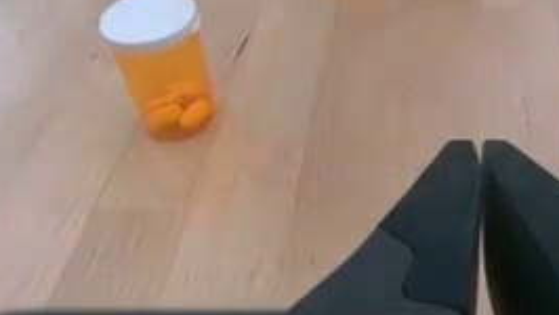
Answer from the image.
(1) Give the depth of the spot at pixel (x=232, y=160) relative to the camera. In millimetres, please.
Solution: About 350 mm from the camera.
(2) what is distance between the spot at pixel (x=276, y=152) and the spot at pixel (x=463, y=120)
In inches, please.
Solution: Looks like 4 in.
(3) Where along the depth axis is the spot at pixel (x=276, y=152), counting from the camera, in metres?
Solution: Roughly 0.35 m.
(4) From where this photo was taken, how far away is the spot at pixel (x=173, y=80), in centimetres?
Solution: The depth is 35 cm.
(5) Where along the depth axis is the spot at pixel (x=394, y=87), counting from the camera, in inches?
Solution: 15 in, roughly.
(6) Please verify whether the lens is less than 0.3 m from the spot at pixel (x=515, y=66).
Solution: No
